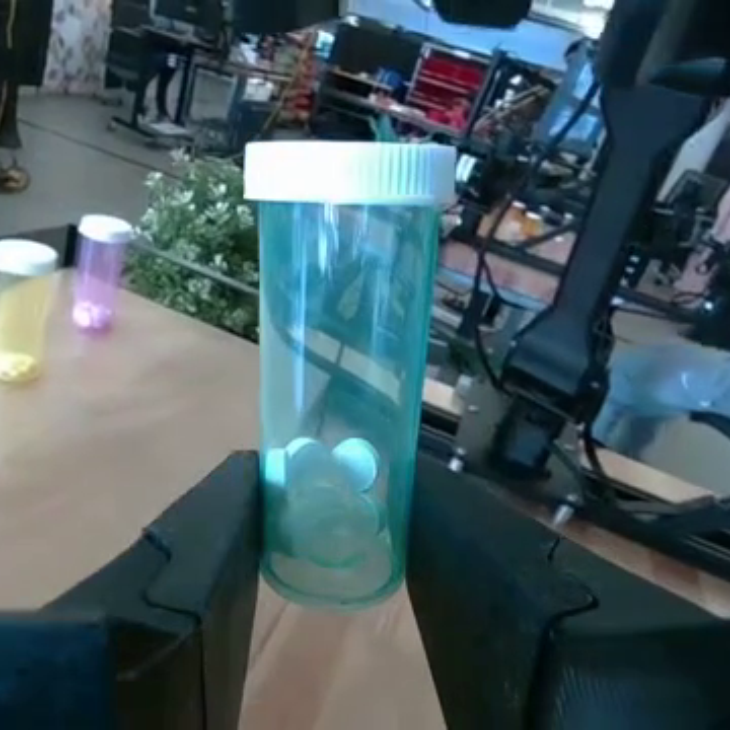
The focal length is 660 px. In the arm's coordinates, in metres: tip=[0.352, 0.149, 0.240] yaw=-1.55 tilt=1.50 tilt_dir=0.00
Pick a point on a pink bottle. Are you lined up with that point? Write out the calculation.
Pink bottle: pixel (100, 272)
Spot straight below the gripper: below the image
Offset right in the image: about -0.098 m
Offset up in the image: about 0.257 m
Image right, in the arm's axes = (cos(yaw), sin(yaw)) = (cos(-1.55), sin(-1.55)) = (0.021, -1.000)
Image up, in the arm's axes = (-sin(yaw), cos(yaw)) = (1.000, 0.021)
Move = offset right * image right + offset up * image up = -0.098 * (0.021, -1.000) + 0.257 * (1.000, 0.021) = (0.255, 0.103) m
Goal = tip + move = (0.352, 0.149) + (0.255, 0.103) = (0.607, 0.252) m
Distance to move = sqrt(0.255^2 + 0.103^2) = 0.275 m
Lined up (within 0.02 m)? 0.275 >= 0.02, so no
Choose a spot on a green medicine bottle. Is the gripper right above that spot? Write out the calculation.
Green medicine bottle: pixel (337, 366)
Spot straight below the gripper: below the image
Offset right in the image: about -0.009 m
Offset up in the image: about -0.014 m (as if seen from straight overhead; perspective puts the point's pixel above the landing spot)
Image right, in the arm's axes = (cos(yaw), sin(yaw)) = (cos(-1.55), sin(-1.55)) = (0.021, -1.000)
Image up, in the arm's axes = (-sin(yaw), cos(yaw)) = (1.000, 0.021)
Move = offset right * image right + offset up * image up = -0.009 * (0.021, -1.000) + (-0.014) * (1.000, 0.021) = (-0.014, 0.009) m
Goal = tip + move = (0.352, 0.149) + (-0.014, 0.009) = (0.338, 0.158) m
Distance to move = sqrt((-0.014)^2 + 0.009^2) = 0.017 m
Lined up (within 0.02 m)? 0.017 < 0.02, so yes
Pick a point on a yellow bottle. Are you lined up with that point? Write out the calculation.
Yellow bottle: pixel (21, 307)
Spot straight below the gripper: below the image
Offset right in the image: about -0.115 m
Offset up in the image: about 0.186 m
Image right, in the arm's axes = (cos(yaw), sin(yaw)) = (cos(-1.55), sin(-1.55)) = (0.021, -1.000)
Image up, in the arm's axes = (-sin(yaw), cos(yaw)) = (1.000, 0.021)
Move = offset right * image right + offset up * image up = -0.115 * (0.021, -1.000) + 0.186 * (1.000, 0.021) = (0.184, 0.119) m
Goal = tip + move = (0.352, 0.149) + (0.184, 0.119) = (0.536, 0.268) m
Distance to move = sqrt(0.184^2 + 0.119^2) = 0.219 m
Lined up (within 0.02 m)? 0.219 >= 0.02, so no
